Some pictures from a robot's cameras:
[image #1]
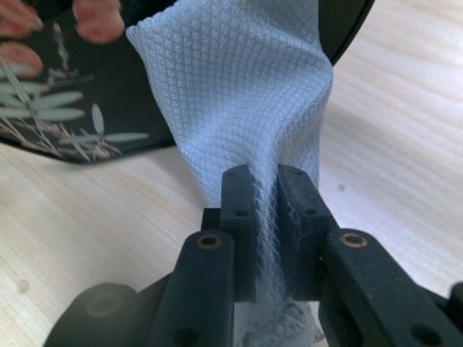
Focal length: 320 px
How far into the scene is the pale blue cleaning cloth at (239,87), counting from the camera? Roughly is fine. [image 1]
114 millimetres
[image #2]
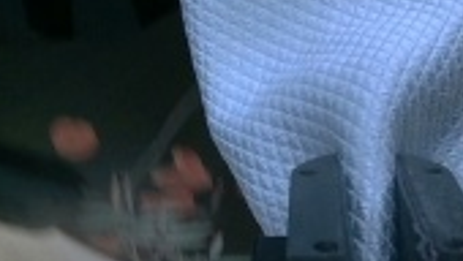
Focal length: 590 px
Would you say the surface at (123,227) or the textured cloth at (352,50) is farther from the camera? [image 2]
The surface at (123,227)
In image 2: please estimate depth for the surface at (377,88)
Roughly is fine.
93 millimetres
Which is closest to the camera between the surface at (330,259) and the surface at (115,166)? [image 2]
The surface at (330,259)
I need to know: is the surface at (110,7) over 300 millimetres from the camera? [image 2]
No
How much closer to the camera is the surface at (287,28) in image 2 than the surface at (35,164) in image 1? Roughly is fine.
55 millimetres
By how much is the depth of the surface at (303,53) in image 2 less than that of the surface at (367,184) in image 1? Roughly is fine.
39 millimetres
